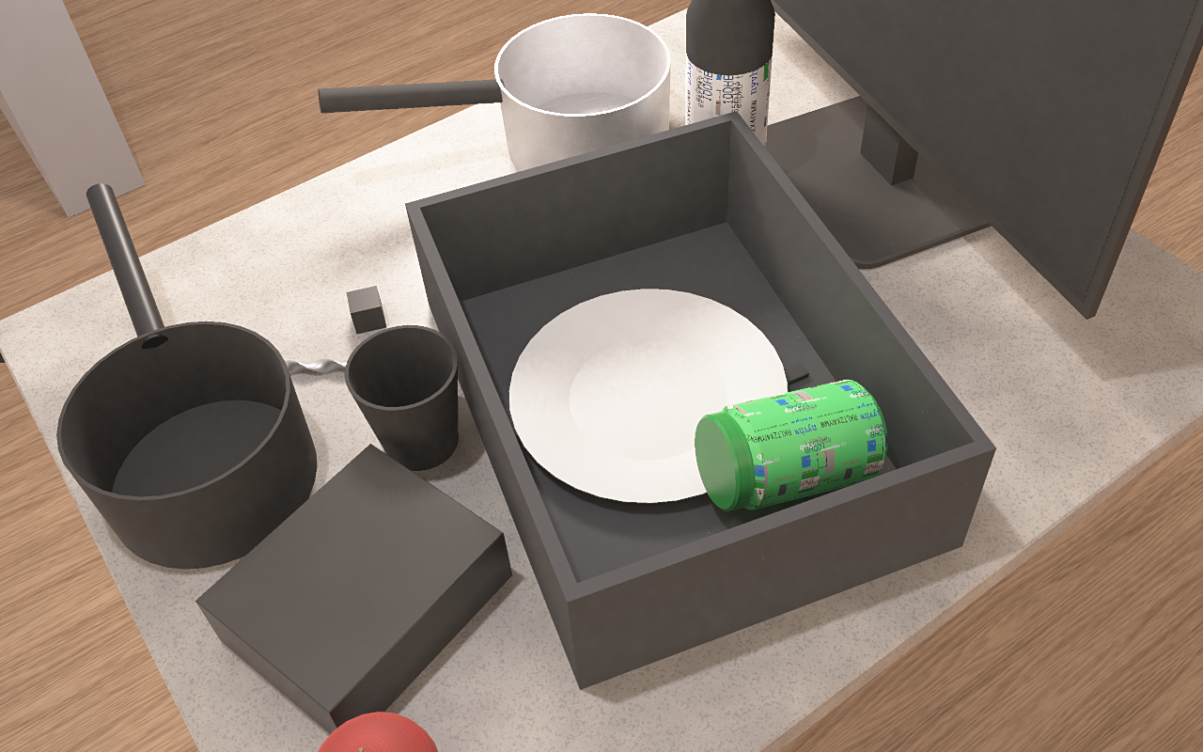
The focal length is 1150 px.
I'd like the distance from the camera to the spot at pixel column 442, row 230. Round it. Answer: 0.97 m
The spot at pixel column 102, row 535 further away than the pot seen at column 554, row 82? Write 1 for yes and 0 for no. Answer: 0
Find the depth of the spot at pixel column 1040, row 631. Round it. Answer: 1.52 m
how far apart the plate seen at column 635, row 389 and the pot seen at column 554, row 82
Round it. Answer: 0.42 m
The spot at pixel column 69, row 676 is further than the plate seen at column 635, row 389 by how much? Round it. Answer: 0.60 m
Let me know the depth of the cube seen at column 366, row 309. Round it. Answer: 1.00 m
Length of the straight line joining the cube seen at column 366, row 309 and the spot at pixel column 134, row 321? Round it. Answer: 0.19 m
The spot at pixel column 1093, row 195 vs the spot at pixel column 545, row 234: is the first one nearer the camera? Write 1 for yes and 0 for no. Answer: 1
